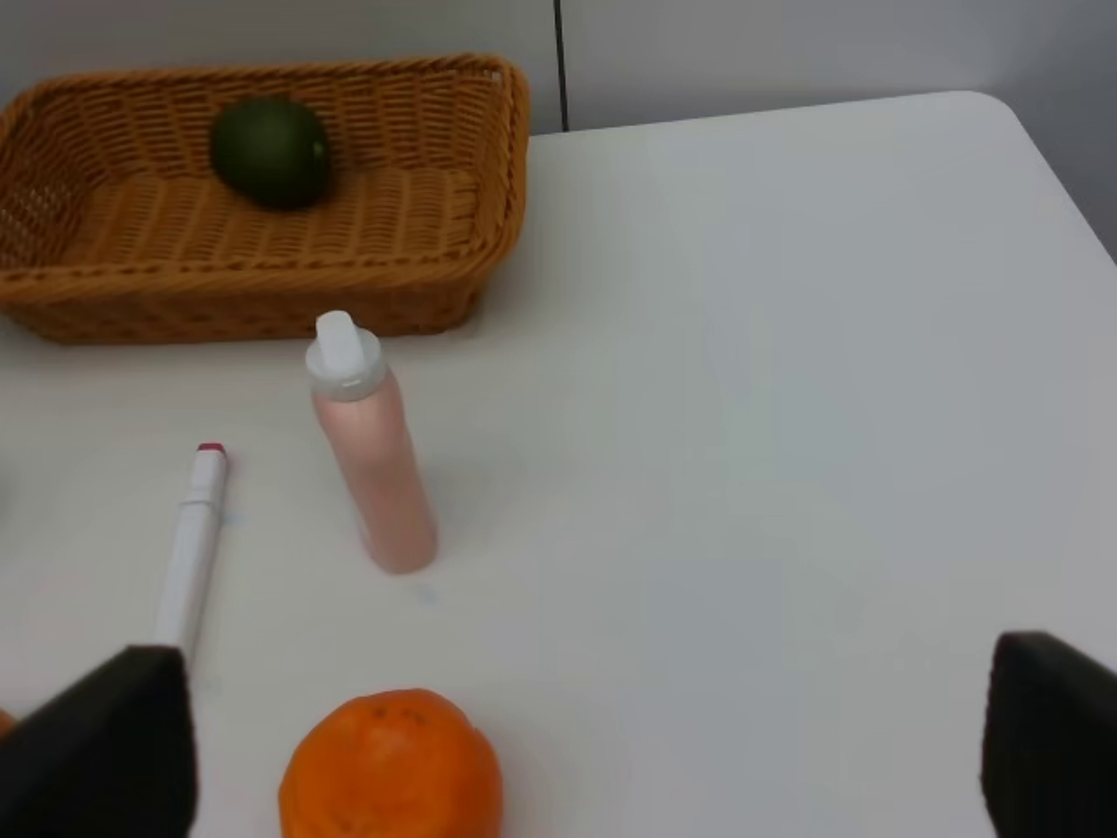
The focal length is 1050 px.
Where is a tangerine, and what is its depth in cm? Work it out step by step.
Location: (390, 765)
Opposite edges: (288, 763), (498, 763)
Span in pixels = 498 - 288 = 210 px
Real span ≈ 6.9 cm
Depth = focal length * real span / span in pixels = 1050 * 6.9 / 210 = 34.5 cm
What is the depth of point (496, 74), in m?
0.623
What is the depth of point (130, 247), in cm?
61.9
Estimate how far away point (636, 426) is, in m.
0.499
